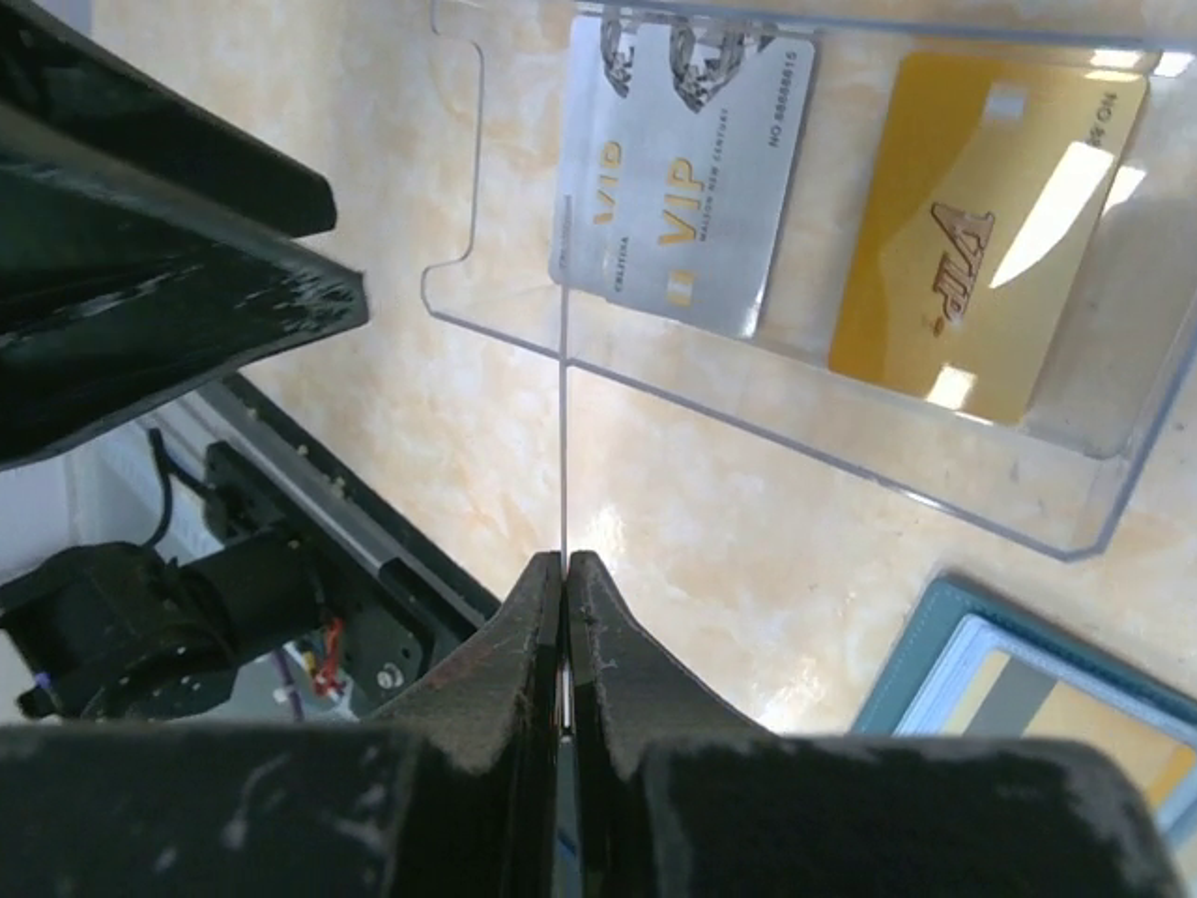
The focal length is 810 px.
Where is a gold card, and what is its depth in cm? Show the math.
Position in the image: (1005, 135)
Endpoints: (925, 397), (1027, 64)
Size in the image = √((1027 - 925)² + (397 - 64)²) = 348 px
Real size ≈ 8.6 cm
Distance from the camera = focal length · real size / size in the image = 810 · 8.6 / 348 = 20.0 cm
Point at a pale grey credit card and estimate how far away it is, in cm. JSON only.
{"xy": [685, 88], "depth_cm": 24.9}
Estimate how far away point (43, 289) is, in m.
0.14
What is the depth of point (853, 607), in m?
0.27
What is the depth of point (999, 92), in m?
0.20
